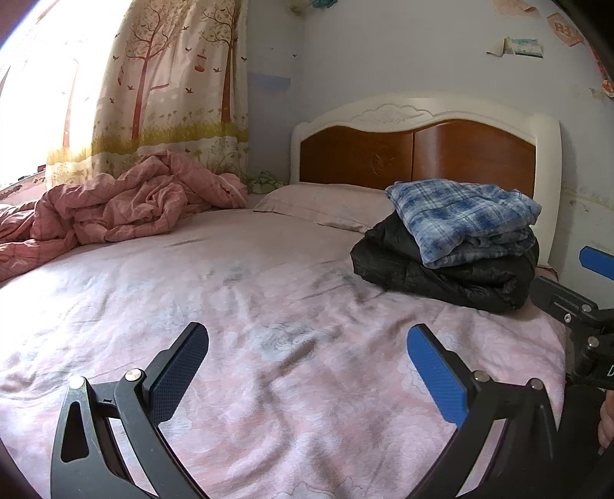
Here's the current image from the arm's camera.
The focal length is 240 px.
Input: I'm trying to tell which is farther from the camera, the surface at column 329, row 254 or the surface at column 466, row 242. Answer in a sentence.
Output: The surface at column 329, row 254 is the more distant one.
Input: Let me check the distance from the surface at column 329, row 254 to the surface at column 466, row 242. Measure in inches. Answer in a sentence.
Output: I get 10.5 inches.
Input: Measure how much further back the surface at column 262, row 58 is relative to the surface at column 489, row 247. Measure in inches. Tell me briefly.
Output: By about 34.0 inches.
